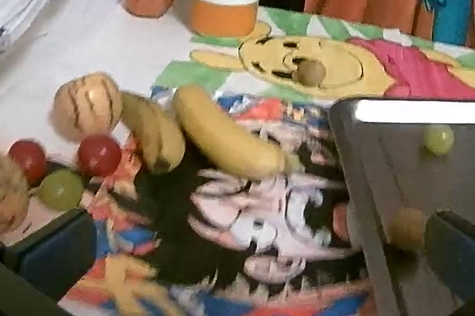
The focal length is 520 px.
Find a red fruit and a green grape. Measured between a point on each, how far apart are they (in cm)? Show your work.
Red fruit: at (99, 154), depth ≈ 33.1 cm
Green grape: at (60, 192), depth ≈ 29.9 cm
Offset in the image plane ≈ 2.6 cm
Depth offset = 33.1 - 29.9 = 3.2 cm
Straight-line distance = √(offset in the image plane² + depth offset²) = √(2.6² + 3.2²) = 4.1 cm
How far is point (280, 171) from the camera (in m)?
0.35
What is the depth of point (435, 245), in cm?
12.8
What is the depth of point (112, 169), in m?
0.34
